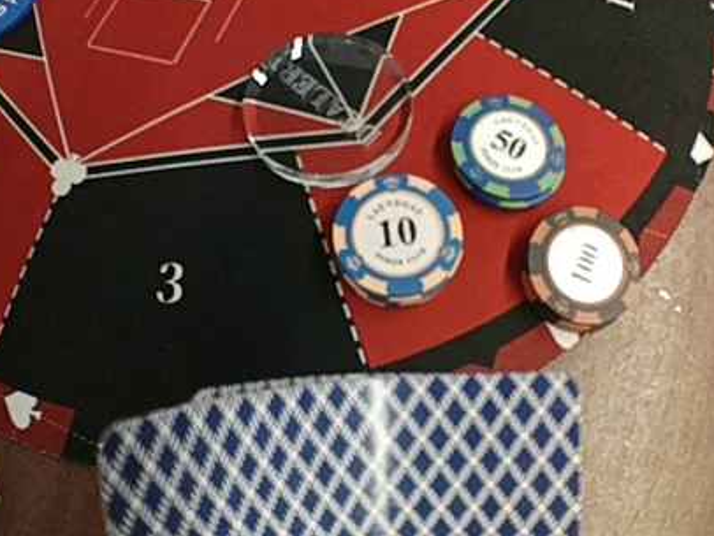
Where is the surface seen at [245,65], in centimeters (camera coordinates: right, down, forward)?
(-4.4, -7.7, 21.7)

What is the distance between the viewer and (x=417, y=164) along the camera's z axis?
202 millimetres

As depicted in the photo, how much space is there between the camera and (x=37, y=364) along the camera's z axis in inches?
7.30

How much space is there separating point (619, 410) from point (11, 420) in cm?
20.7

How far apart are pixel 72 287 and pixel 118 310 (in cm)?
2.1

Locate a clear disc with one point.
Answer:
(329, 111)

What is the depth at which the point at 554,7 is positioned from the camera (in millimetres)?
222

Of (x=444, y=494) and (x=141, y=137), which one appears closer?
(x=444, y=494)

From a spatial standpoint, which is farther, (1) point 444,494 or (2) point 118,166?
(2) point 118,166

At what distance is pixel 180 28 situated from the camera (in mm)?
223

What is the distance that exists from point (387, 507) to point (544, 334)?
137 mm

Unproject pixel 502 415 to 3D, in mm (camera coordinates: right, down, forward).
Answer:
(16, 17, 63)

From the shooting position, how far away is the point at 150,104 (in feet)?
0.699

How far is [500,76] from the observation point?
0.212 m

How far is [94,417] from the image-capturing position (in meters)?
0.180

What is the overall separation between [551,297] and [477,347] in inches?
1.10

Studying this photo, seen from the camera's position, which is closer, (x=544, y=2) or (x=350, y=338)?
(x=350, y=338)

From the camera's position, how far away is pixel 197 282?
0.632ft
